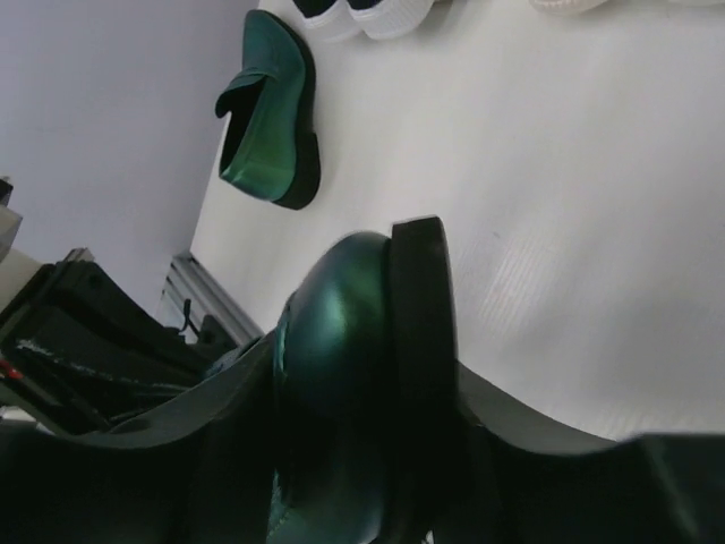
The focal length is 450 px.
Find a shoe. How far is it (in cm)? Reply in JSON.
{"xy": [270, 153], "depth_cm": 49.9}
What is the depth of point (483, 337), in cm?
35.4
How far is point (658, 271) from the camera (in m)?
0.271
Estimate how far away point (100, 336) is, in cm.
23.7
